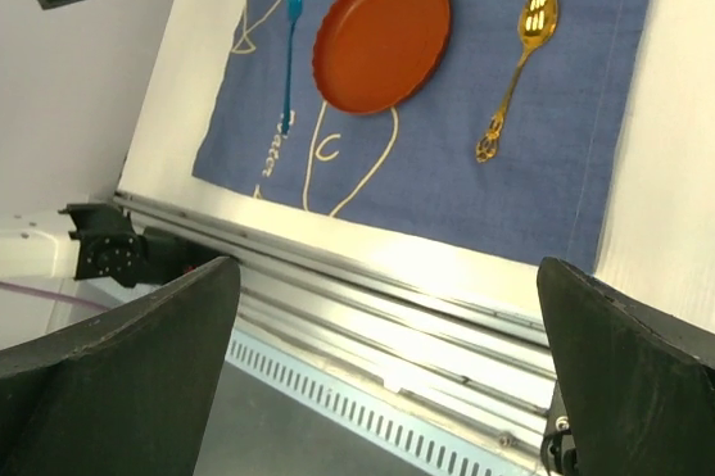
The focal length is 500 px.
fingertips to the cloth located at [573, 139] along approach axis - 22.2 centimetres
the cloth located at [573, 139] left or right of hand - Right
